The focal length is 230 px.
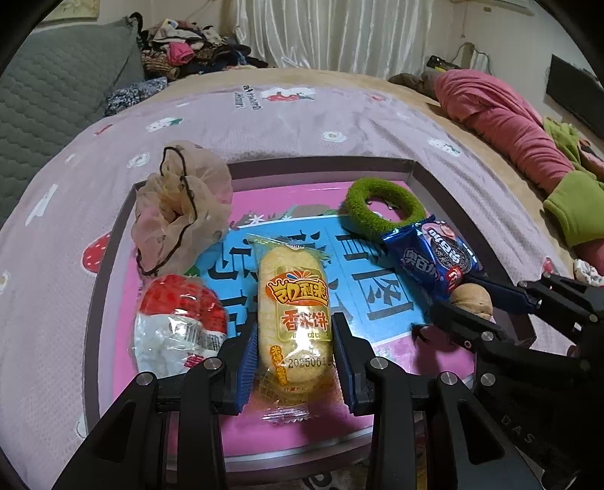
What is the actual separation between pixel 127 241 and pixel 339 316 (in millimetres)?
173

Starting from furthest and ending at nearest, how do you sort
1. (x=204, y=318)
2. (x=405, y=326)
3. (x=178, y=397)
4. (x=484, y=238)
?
(x=484, y=238) > (x=405, y=326) > (x=204, y=318) > (x=178, y=397)

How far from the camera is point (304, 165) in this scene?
0.22 meters

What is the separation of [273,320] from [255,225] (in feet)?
0.33

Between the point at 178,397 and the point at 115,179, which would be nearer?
the point at 178,397

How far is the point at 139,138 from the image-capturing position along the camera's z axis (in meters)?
0.30

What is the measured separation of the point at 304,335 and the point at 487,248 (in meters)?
0.18

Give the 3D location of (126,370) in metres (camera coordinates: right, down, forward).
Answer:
(-0.110, 0.077, 0.100)

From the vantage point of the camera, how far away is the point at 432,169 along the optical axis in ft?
0.91

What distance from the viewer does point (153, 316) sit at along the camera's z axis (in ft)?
0.28

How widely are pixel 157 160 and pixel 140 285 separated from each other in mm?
185

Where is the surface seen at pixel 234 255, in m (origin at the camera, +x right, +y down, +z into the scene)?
(-0.050, 0.007, 0.167)

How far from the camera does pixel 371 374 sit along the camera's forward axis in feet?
0.23

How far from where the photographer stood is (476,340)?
0.09 metres

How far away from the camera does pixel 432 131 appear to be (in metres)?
0.41

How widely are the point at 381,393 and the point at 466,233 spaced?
188mm

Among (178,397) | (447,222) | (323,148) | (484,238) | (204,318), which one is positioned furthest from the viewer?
(323,148)

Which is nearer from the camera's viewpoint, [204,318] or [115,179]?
[204,318]

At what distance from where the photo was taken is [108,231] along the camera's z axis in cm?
17.2

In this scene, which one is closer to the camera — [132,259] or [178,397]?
[178,397]

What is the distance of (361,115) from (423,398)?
1.454 feet

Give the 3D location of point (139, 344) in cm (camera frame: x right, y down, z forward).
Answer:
(-6.9, 4.1, 7.5)

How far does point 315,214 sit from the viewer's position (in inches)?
7.90
